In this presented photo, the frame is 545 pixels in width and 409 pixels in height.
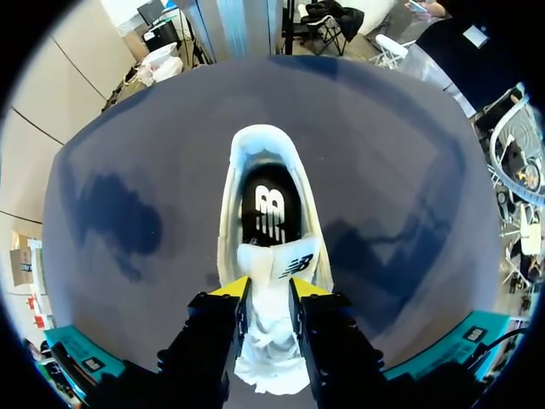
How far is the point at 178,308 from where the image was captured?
7.90 inches

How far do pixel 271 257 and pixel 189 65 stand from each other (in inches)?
85.33

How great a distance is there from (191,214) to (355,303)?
0.250 meters

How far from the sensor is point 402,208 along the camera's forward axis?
216 millimetres

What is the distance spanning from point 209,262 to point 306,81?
340 mm

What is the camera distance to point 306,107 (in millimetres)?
254

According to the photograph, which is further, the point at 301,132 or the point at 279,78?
the point at 279,78

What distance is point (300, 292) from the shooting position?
0.089 meters

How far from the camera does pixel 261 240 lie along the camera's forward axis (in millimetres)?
177

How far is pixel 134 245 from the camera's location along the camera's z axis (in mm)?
220

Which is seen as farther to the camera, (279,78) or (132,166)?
(279,78)

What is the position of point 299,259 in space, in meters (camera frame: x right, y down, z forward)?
(0.018, 0.033, 0.114)

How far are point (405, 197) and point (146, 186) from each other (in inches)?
15.99

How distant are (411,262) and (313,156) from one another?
0.217 metres

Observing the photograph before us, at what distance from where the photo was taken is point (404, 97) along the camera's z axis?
0.264 metres

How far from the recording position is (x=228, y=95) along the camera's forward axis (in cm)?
26.6

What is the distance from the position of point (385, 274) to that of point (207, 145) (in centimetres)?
31.6

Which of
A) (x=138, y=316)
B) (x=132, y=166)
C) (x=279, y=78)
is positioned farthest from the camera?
(x=279, y=78)

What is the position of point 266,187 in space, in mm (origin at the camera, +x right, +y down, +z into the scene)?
(-5, -21, 182)

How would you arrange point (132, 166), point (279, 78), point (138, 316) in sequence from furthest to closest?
point (279, 78)
point (132, 166)
point (138, 316)

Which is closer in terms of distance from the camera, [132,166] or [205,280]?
[205,280]

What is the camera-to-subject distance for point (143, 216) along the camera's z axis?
229mm

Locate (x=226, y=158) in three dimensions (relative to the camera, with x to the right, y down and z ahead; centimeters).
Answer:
(-6.3, -7.0, 24.0)
